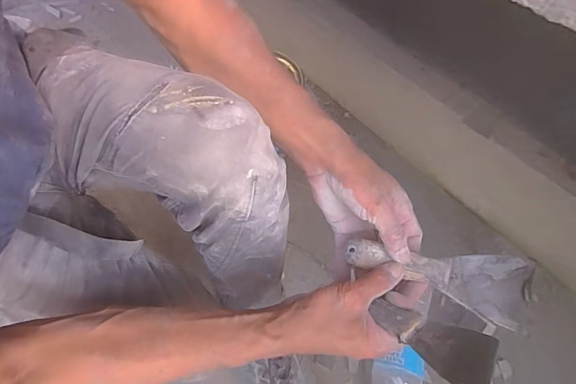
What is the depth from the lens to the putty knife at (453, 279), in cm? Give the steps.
Opposite edges: (345, 261), (528, 292)
Actual size across the view ≈ 19.0 cm
Apparent size = √((528 − 345)² + (292 − 261)²) = 186 px
Focal length ≈ 370 px
Distance = focal length × actual size ÷ apparent size = 370 × 19.0 ÷ 186 = 37.8 cm
